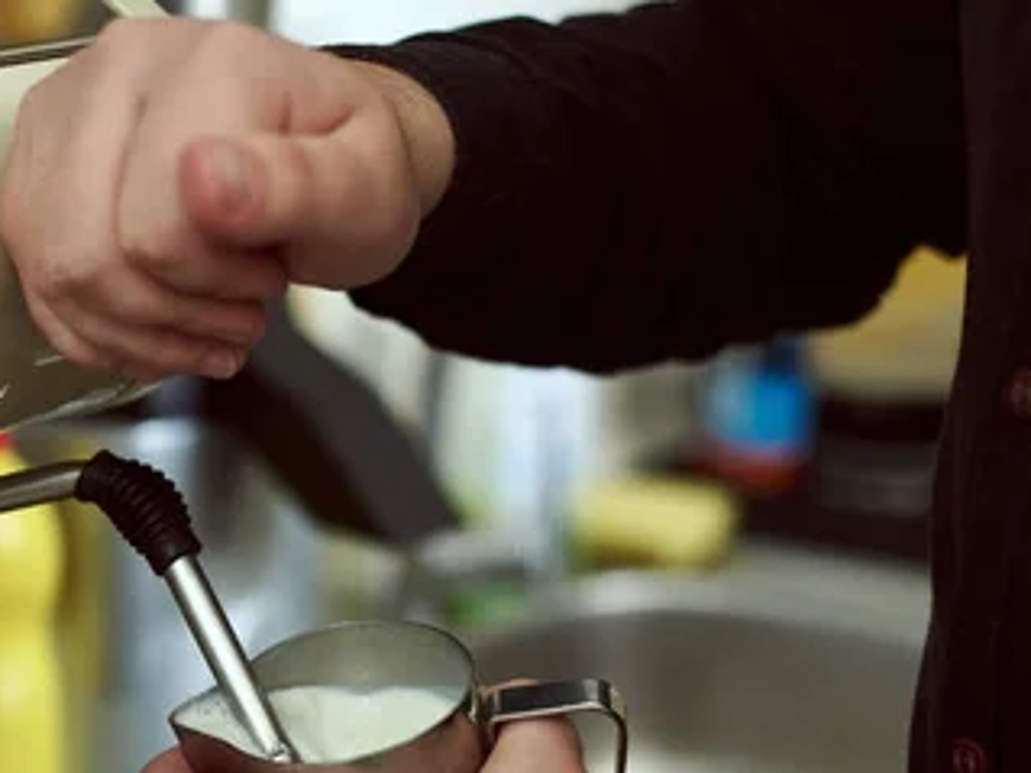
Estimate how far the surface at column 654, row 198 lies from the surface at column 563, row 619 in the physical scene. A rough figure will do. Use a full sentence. The segment joining the surface at column 563, row 619 and the surface at column 654, row 198 has a length of 1.0 m.
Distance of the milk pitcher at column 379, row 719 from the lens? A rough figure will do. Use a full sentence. The milk pitcher at column 379, row 719 has a depth from the camera of 1.1 m.
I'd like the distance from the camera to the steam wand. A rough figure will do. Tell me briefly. The depth at the steam wand is 1.1 m.
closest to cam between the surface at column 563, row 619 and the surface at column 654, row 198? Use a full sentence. Weighing the surface at column 563, row 619 against the surface at column 654, row 198 for camera distance, the nearer is the surface at column 654, row 198.
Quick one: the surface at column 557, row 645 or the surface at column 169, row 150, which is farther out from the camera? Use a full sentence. Of the surface at column 169, row 150 and the surface at column 557, row 645, the one with the larger depth is the surface at column 557, row 645.
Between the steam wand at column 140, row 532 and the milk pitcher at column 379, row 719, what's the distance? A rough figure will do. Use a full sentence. A string stretched from the steam wand at column 140, row 532 to the milk pitcher at column 379, row 719 would measure 0.1 m.
